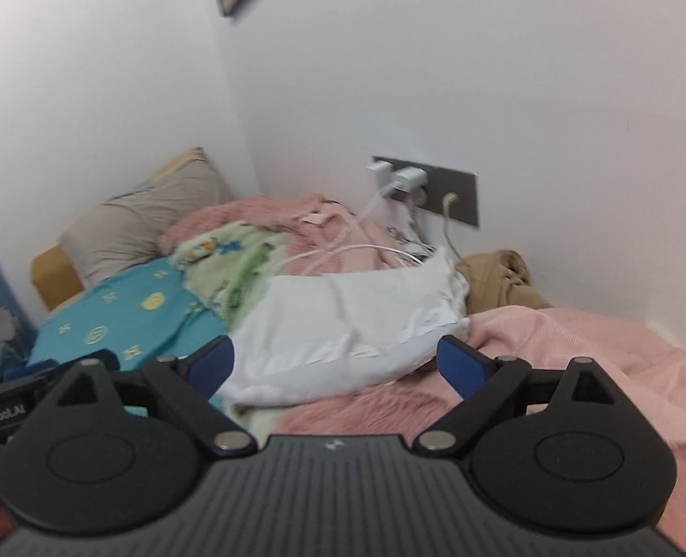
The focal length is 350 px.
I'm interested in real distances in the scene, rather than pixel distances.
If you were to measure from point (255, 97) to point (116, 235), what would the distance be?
2.349ft

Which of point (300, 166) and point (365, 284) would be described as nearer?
point (365, 284)

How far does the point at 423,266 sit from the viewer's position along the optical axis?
0.43 m

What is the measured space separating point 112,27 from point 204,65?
47.9cm

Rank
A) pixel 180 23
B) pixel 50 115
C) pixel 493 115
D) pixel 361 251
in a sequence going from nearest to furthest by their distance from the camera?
pixel 493 115 → pixel 361 251 → pixel 50 115 → pixel 180 23

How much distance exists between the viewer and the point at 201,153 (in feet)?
4.31

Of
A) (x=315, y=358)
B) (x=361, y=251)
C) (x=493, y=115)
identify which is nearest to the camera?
(x=315, y=358)

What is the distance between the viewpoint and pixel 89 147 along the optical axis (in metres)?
1.07

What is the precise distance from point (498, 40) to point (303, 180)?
0.79m

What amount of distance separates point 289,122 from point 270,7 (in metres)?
0.35

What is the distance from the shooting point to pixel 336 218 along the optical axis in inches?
24.63

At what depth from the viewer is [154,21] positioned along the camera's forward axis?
1003 millimetres

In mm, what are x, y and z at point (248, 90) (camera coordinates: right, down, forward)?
(-340, -673, 1091)

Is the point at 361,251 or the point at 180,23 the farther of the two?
the point at 180,23

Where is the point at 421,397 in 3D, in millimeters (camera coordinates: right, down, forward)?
(62, 94, 260)

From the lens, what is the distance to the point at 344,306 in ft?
1.32

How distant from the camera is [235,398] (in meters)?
0.33

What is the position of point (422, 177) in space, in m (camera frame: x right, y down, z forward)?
(0.134, -0.169, 0.558)

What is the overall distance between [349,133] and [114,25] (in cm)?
122.2

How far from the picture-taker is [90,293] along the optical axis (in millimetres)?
981

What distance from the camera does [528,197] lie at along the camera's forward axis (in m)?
0.41

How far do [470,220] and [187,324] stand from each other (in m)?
0.66
